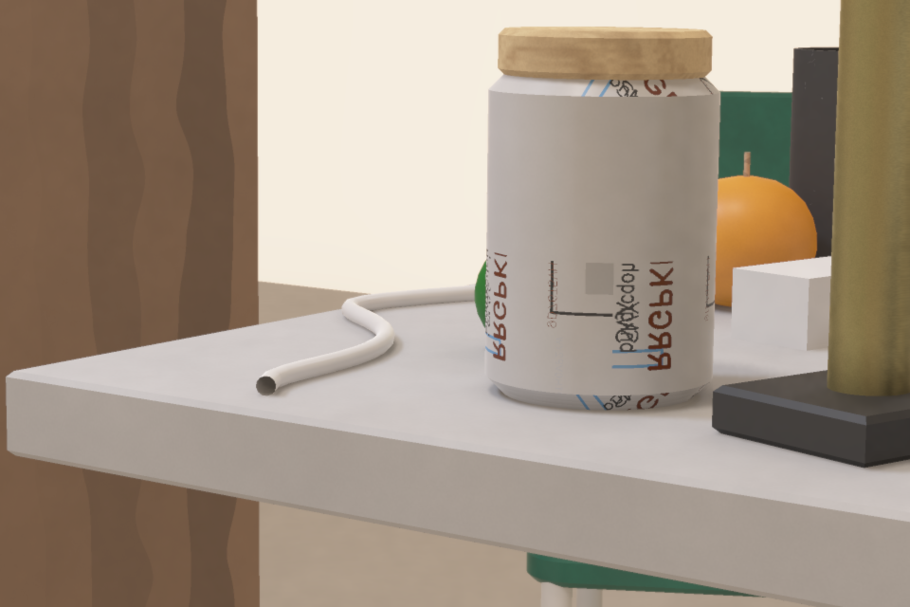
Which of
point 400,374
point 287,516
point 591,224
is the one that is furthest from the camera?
point 287,516

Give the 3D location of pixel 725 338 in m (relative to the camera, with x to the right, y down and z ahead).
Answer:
(0.104, 0.013, 0.851)

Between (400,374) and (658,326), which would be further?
(400,374)

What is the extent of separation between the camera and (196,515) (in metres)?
1.36

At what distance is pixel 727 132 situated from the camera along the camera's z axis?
89.24 inches

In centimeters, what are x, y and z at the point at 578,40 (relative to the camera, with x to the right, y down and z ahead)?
(3.9, -8.2, 68.8)

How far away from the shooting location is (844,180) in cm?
65.3

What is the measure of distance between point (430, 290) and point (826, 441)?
317mm

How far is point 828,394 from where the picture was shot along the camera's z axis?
2.161 feet

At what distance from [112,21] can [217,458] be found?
60.3cm

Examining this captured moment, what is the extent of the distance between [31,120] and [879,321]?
2.233 feet

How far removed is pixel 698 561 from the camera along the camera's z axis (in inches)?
24.14

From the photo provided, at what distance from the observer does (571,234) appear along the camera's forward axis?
69.5cm

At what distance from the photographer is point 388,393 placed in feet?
2.40

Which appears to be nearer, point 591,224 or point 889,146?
point 889,146

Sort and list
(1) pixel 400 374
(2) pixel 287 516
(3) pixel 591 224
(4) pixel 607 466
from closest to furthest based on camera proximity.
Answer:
(4) pixel 607 466
(3) pixel 591 224
(1) pixel 400 374
(2) pixel 287 516

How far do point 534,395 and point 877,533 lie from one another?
0.522ft

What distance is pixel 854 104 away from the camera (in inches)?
25.49

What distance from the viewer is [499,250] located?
28.16 inches

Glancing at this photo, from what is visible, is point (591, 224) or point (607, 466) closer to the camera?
point (607, 466)

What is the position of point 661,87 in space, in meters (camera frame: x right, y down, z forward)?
(0.065, -0.068, 0.693)

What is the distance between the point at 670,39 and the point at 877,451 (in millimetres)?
150

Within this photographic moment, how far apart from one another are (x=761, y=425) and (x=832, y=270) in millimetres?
51
